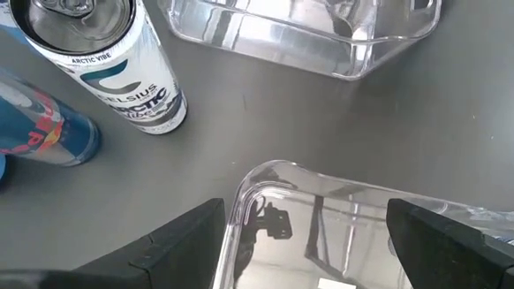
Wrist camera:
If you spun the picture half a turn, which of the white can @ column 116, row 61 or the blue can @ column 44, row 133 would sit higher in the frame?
The blue can.

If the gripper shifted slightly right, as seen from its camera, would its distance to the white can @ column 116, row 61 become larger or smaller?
Larger.

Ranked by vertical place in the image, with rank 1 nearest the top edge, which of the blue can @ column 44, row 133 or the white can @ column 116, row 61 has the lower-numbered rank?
The white can.

